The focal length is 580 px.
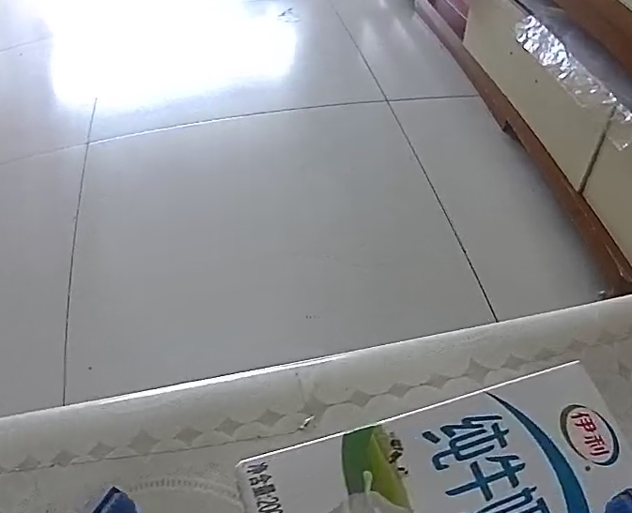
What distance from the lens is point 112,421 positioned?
188 millimetres

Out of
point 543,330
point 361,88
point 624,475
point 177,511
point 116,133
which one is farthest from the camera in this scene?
point 361,88

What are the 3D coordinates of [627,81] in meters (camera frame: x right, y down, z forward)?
(0.422, -0.259, 0.695)

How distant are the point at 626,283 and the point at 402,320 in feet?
1.056

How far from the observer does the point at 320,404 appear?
193 millimetres

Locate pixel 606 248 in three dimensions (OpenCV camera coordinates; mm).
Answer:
(414, -20, 756)

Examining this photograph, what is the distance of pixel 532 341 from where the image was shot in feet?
0.689

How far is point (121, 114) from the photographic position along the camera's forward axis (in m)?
1.109

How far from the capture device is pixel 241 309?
77.5 centimetres

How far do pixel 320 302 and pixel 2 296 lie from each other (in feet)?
1.610

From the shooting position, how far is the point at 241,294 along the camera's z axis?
0.795 meters

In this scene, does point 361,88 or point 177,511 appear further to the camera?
point 361,88

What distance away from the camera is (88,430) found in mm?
186

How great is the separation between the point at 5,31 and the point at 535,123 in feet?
4.973

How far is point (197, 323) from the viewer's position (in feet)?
2.497

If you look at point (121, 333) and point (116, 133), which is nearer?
point (121, 333)

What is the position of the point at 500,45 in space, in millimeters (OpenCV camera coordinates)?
(324, -395, 970)

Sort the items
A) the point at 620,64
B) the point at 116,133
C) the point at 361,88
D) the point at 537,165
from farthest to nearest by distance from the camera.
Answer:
1. the point at 361,88
2. the point at 116,133
3. the point at 537,165
4. the point at 620,64

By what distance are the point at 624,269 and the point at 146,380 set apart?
0.659 m

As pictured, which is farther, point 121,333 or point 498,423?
point 121,333

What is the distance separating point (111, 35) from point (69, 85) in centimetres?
25.9

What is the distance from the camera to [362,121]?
107.9 cm

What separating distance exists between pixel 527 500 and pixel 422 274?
0.694m
